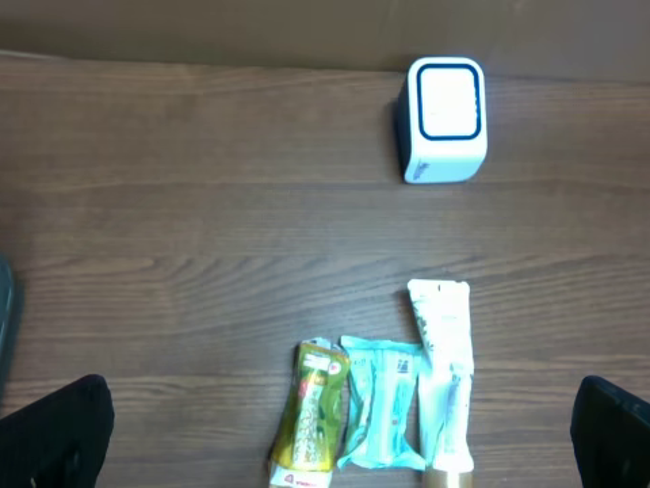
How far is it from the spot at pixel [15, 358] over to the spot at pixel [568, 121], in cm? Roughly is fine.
about 71 cm
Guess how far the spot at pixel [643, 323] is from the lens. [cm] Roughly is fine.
about 51 cm
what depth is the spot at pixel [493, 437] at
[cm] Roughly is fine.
about 45 cm
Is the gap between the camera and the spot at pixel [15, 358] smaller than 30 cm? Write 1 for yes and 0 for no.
0
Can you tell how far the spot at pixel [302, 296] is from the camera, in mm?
about 480 mm
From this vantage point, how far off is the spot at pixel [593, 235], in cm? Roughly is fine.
about 54 cm
